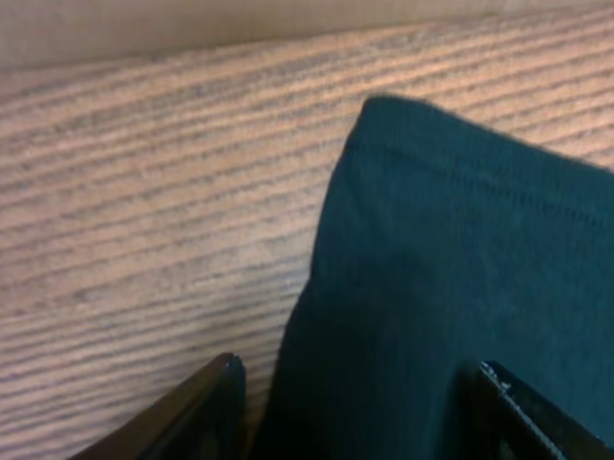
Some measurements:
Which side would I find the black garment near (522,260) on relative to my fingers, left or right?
Right.
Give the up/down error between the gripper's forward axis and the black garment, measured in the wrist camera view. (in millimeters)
12 millimeters up.
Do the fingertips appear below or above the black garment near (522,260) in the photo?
Below.
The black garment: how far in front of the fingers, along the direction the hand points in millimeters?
Approx. 32 millimeters.
